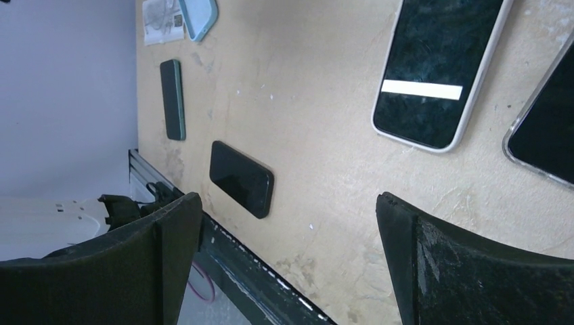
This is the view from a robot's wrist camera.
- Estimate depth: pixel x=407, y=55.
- 231 mm
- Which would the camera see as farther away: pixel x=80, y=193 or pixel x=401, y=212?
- Pixel x=80, y=193
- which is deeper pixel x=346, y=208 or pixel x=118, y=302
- Pixel x=346, y=208
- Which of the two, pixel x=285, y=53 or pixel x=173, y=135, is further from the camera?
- Pixel x=173, y=135
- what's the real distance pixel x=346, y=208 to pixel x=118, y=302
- 253 mm
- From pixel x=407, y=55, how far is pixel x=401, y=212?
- 163 mm
